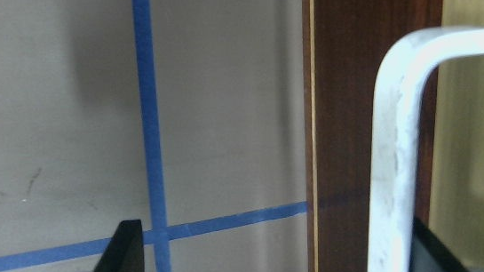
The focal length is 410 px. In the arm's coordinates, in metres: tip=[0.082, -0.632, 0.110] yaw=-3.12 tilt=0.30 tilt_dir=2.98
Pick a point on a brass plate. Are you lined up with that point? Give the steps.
Brass plate: pixel (470, 130)
Going straight down, the gripper lands at: (201, 139)
Gap right in the picture ≈ 0.062 m
Gap up in the picture ≈ 0.041 m
Picture right, in the arm's axes = (cos(yaw), sin(yaw)) = (cos(-3.12), sin(-3.12)) = (-1.000, -0.022)
Picture up, in the arm's axes = (-sin(yaw), cos(yaw)) = (0.022, -1.000)
Move = gap right × picture right + gap up × picture up = 0.062 × (-1.000, -0.022) + 0.041 × (0.022, -1.000) = (-0.061, -0.042) m
Goal = tip + move = (0.082, -0.632) + (-0.061, -0.042) = (0.021, -0.674) m
Distance to move = √((-0.061)² + (-0.042)²) = 0.074 m
Lined up (within 0.02 m)? 0.074 ≥ 0.02, so no
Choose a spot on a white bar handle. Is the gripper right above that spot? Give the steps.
White bar handle: pixel (395, 157)
Going straight down, the gripper lands at: (201, 139)
Gap right in the picture ≈ 0.031 m
Gap up in the picture ≈ 0.036 m (measured parallel to the ground, though from here the point appears below the landing spot)
Picture right, in the arm's axes = (cos(yaw), sin(yaw)) = (cos(-3.12), sin(-3.12)) = (-1.000, -0.022)
Picture up, in the arm's axes = (-sin(yaw), cos(yaw)) = (0.022, -1.000)
Move = gap right × picture right + gap up × picture up = 0.031 × (-1.000, -0.022) + 0.036 × (0.022, -1.000) = (-0.030, -0.037) m
Goal = tip + move = (0.082, -0.632) + (-0.030, -0.037) = (0.052, -0.669) m
Distance to move = √((-0.030)² + (-0.037)²) = 0.048 m
Lined up (within 0.02 m)? 0.048 ≥ 0.02, so no
